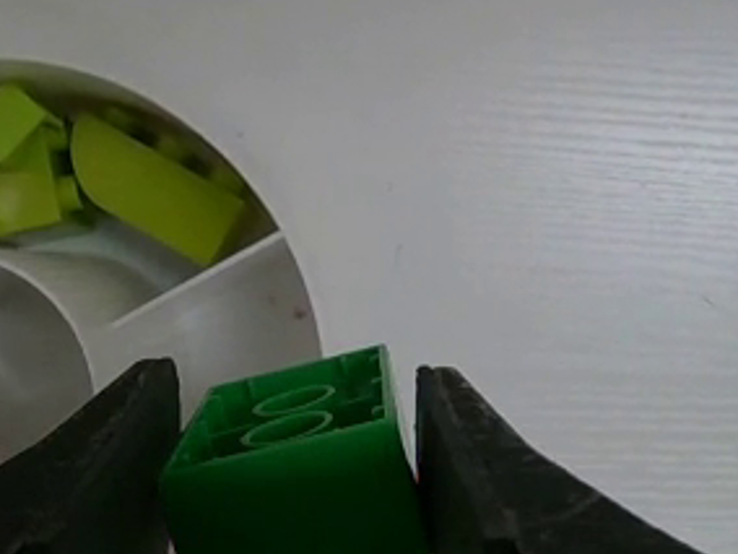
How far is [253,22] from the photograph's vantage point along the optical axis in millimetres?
311

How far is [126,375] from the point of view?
134mm

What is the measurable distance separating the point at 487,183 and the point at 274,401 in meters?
0.178

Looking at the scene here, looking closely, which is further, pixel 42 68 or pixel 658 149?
pixel 658 149

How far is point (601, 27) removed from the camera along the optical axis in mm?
312

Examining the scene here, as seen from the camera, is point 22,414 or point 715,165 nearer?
point 22,414

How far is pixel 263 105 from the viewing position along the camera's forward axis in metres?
0.311

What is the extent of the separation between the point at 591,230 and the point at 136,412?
21.7cm

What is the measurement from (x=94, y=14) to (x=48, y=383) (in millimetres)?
114

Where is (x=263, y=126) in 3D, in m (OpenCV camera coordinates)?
(-0.032, -0.046, 0.311)

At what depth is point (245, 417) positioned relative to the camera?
0.148m

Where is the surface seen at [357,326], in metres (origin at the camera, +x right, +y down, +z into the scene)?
(-0.004, 0.015, 0.311)

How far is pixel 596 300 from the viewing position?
31.2 cm

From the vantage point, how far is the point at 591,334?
1.023 feet

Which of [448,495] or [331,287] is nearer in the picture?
[448,495]

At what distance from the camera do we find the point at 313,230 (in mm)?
311

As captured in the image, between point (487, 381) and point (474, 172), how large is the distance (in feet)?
0.208

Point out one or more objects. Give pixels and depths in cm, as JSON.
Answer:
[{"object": "dark green lego", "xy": [292, 482], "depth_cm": 11.9}]
